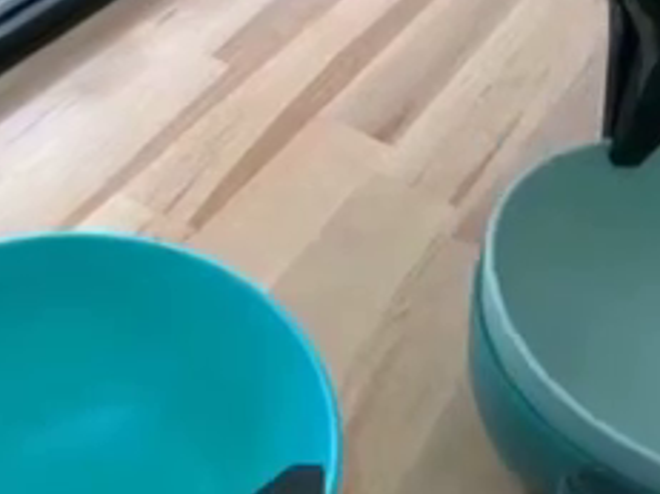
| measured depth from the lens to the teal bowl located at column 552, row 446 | 28.3 cm |
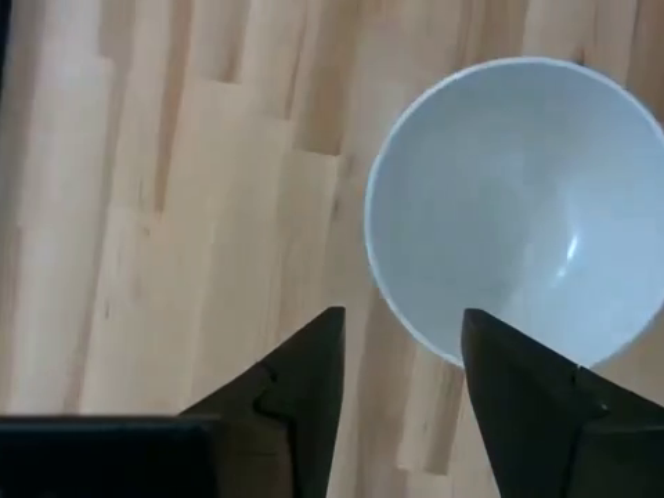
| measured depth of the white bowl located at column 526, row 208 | 26.1 cm |
